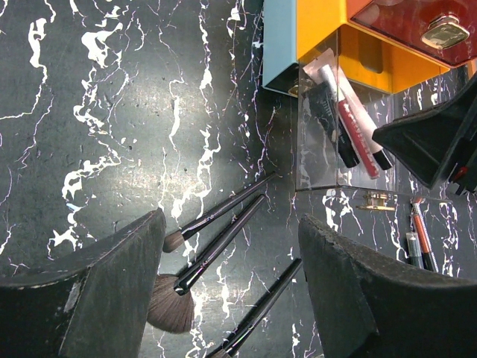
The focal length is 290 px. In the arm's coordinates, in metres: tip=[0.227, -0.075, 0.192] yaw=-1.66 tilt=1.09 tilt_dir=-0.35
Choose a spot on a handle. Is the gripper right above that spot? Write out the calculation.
Handle: pixel (186, 280)
Where the gripper would land: (155, 222)
Error right in the picture ≈ 0.032 m
Error up in the picture ≈ -0.059 m
Picture right, in the arm's axes = (cos(yaw), sin(yaw)) = (cos(-1.66), sin(-1.66)) = (-0.089, -0.996)
Picture up, in the arm's axes = (-sin(yaw), cos(yaw)) = (0.996, -0.089)
Move = error right * picture right + error up * picture up = 0.032 * (-0.089, -0.996) + (-0.059) * (0.996, -0.089) = (-0.062, -0.027) m
Target = tip + move = (0.227, -0.075) + (-0.062, -0.027) = (0.165, -0.102) m
Length of the move = sqrt((-0.062)^2 + (-0.027)^2) = 0.068 m
Lined up (within 0.02 m)? 0.068 >= 0.02, so no
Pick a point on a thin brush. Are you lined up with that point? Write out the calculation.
Thin brush: pixel (176, 239)
Where the gripper would land: (155, 222)
Error right in the picture ≈ 0.021 m
Error up in the picture ≈ -0.017 m
Picture right, in the arm's axes = (cos(yaw), sin(yaw)) = (cos(-1.66), sin(-1.66)) = (-0.089, -0.996)
Picture up, in the arm's axes = (-sin(yaw), cos(yaw)) = (0.996, -0.089)
Move = error right * picture right + error up * picture up = 0.021 * (-0.089, -0.996) + (-0.017) * (0.996, -0.089) = (-0.019, -0.019) m
Target = tip + move = (0.227, -0.075) + (-0.019, -0.019) = (0.208, -0.094) m
Length of the move = sqrt((-0.019)^2 + (-0.019)^2) = 0.027 m
Lined up (within 0.02 m)? 0.027 >= 0.02, so no
